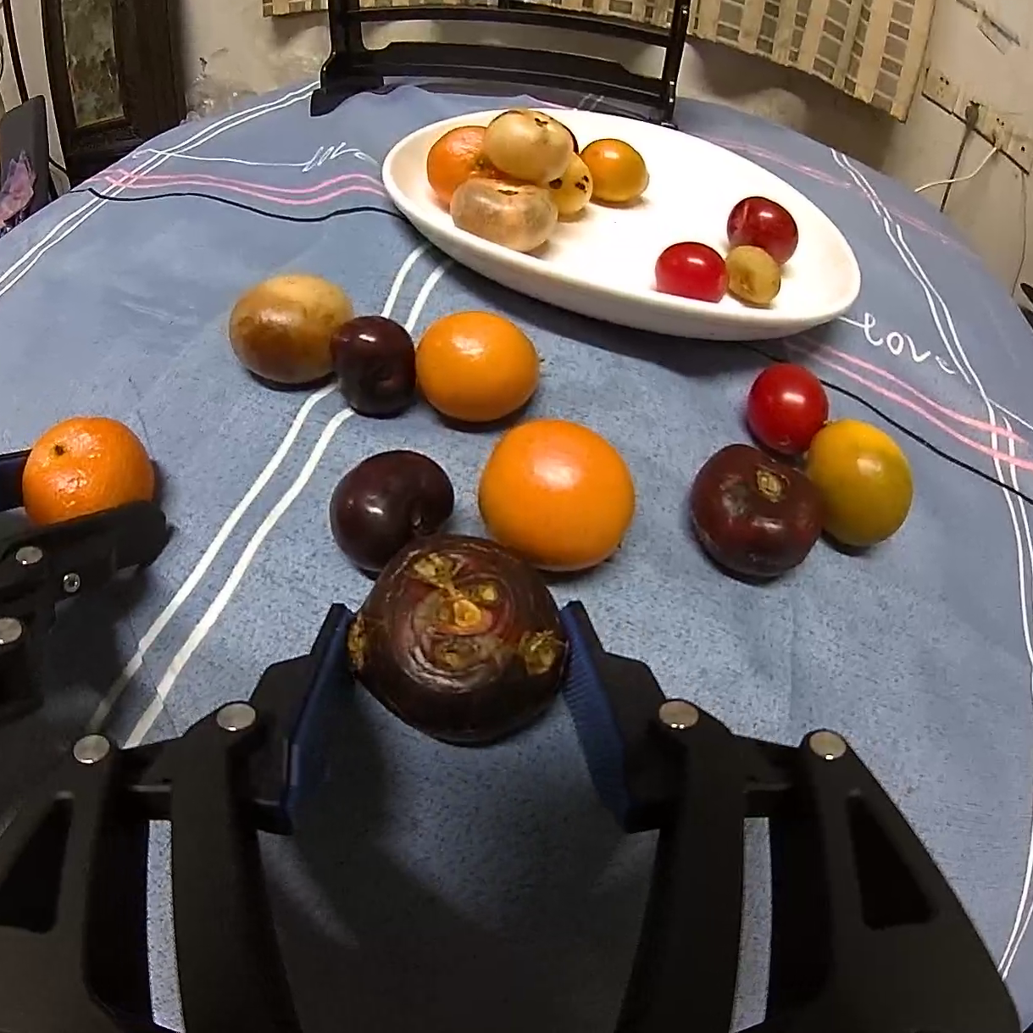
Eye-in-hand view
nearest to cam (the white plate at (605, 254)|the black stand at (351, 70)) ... The white plate
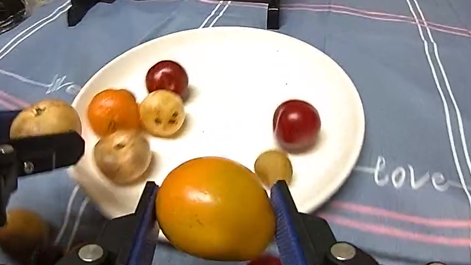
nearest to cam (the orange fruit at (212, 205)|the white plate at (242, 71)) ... The orange fruit
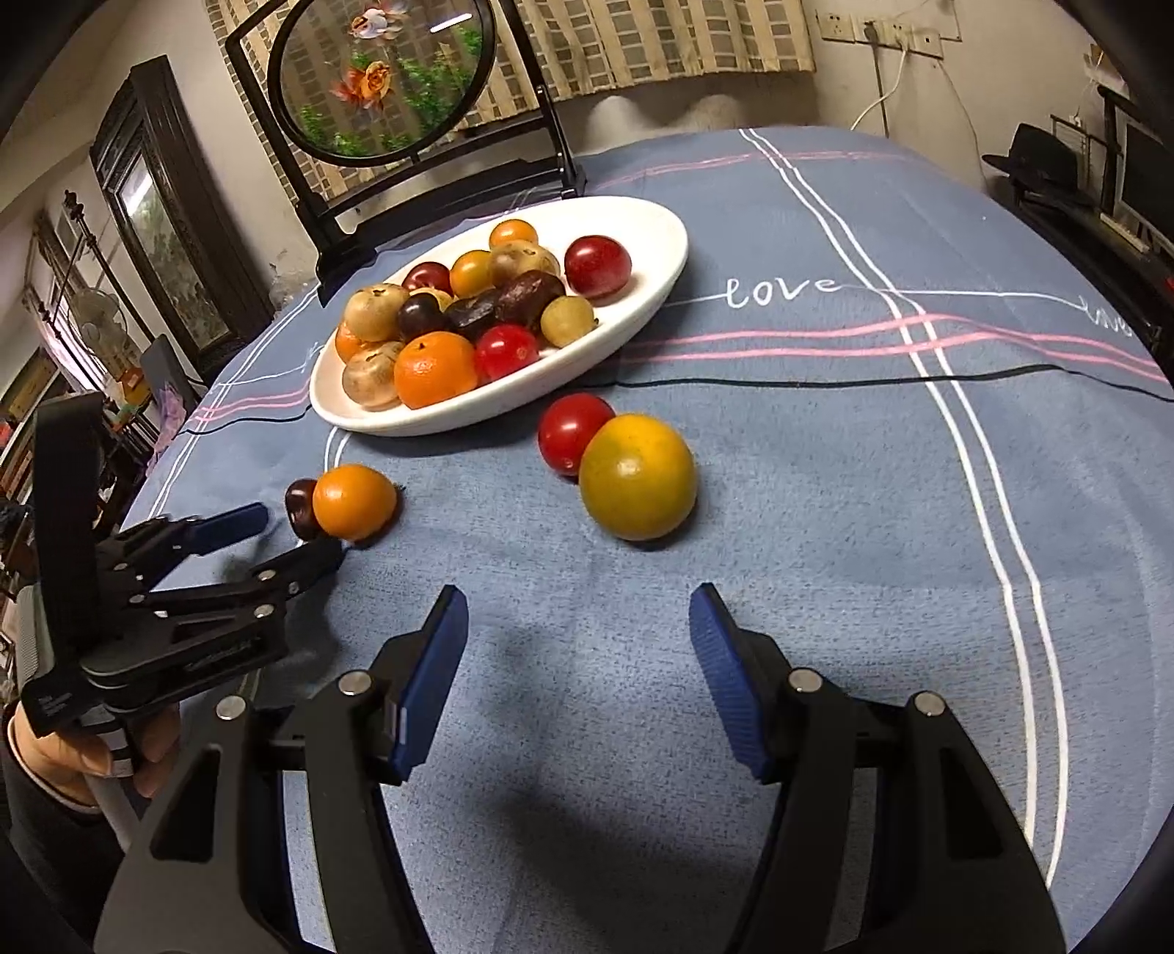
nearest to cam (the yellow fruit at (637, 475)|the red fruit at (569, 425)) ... The yellow fruit
